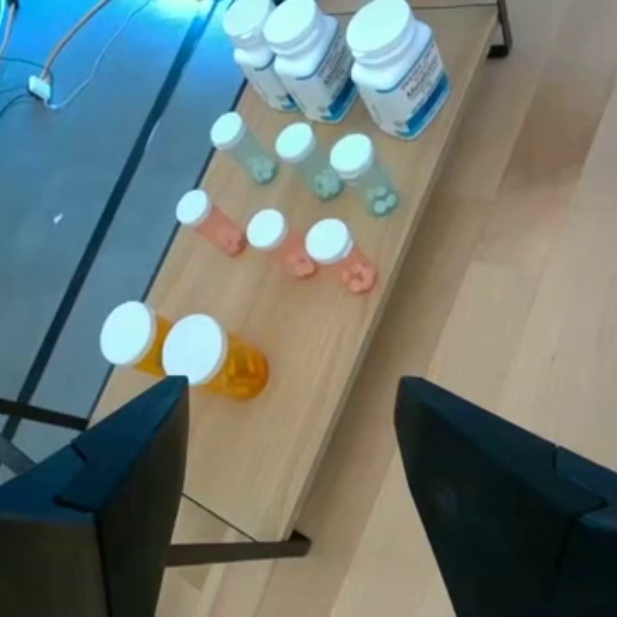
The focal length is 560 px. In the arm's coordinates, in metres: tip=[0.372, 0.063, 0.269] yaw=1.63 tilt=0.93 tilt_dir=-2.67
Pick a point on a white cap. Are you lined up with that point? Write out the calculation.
White cap: at (196, 343)
Where the gripper would land if lowered straight down: (484, 536)
Offset right in the picture ~ -0.131 m
Offset up in the picture ~ 0.108 m
Picture right, in the arm's axes = (cos(yaw), sin(yaw)) = (cos(1.63), sin(1.63)) = (-0.059, 0.998)
Picture up, in the arm's axes = (-sin(yaw), cos(yaw)) = (-0.998, -0.059)
Move = offset right * picture right + offset up * picture up = -0.131 * (-0.059, 0.998) + 0.108 * (-0.998, -0.059) = (-0.100, -0.137) m
Target = tip + move = (0.372, 0.063) + (-0.100, -0.137) = (0.272, -0.074) m
Length of the move = sqrt((-0.100)**2 + (-0.137)**2) = 0.170 m
Lined up (within 0.02 m)? 0.170 >= 0.02, so no
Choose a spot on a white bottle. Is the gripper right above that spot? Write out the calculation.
White bottle: at (398, 71)
Where the gripper would land if lowered straight down: (484, 536)
Offset right in the picture ~ 0.016 m (measured in the arm's xy plane; from this camera angle, the point appears left of the landing spot)
Offset up in the picture ~ 0.256 m
Picture right, in the arm's axes = (cos(yaw), sin(yaw)) = (cos(1.63), sin(1.63)) = (-0.059, 0.998)
Picture up, in the arm's axes = (-sin(yaw), cos(yaw)) = (-0.998, -0.059)
Move = offset right * picture right + offset up * picture up = 0.016 * (-0.059, 0.998) + 0.256 * (-0.998, -0.059) = (-0.256, 0.001) m
Target = tip + move = (0.372, 0.063) + (-0.256, 0.001) = (0.116, 0.064) m
Length of the move = sqrt((-0.256)**2 + 0.001**2) = 0.256 m
Lined up (within 0.02 m)? 0.256 >= 0.02, so no
